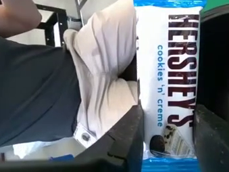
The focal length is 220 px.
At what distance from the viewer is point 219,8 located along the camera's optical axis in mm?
142

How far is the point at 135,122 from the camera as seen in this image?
0.271 ft

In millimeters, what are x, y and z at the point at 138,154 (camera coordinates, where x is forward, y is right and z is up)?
(77, 9, -24)

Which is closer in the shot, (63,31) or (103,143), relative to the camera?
(103,143)

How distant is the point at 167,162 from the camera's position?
0.320 ft

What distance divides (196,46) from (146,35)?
0.02 meters

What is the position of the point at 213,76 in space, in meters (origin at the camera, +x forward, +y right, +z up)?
(0.243, 0.116, 0.011)

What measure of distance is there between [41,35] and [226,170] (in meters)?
3.18

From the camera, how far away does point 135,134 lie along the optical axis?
0.239 ft

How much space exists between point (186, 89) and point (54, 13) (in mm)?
2581

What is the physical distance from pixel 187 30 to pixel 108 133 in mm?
51

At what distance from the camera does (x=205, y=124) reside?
0.08m

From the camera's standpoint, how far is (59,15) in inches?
96.69

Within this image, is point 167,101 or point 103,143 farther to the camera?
point 167,101

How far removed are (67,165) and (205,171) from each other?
2.67 inches

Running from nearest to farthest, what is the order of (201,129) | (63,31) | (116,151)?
(116,151)
(201,129)
(63,31)

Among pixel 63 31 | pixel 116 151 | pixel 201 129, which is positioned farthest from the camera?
pixel 63 31

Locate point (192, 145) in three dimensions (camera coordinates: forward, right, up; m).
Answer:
(0.094, 0.034, -0.026)

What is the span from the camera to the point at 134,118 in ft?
0.28

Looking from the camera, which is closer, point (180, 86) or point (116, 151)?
point (116, 151)

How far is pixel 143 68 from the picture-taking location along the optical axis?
91 mm

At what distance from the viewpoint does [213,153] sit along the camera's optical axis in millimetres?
74

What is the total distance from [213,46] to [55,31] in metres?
2.48
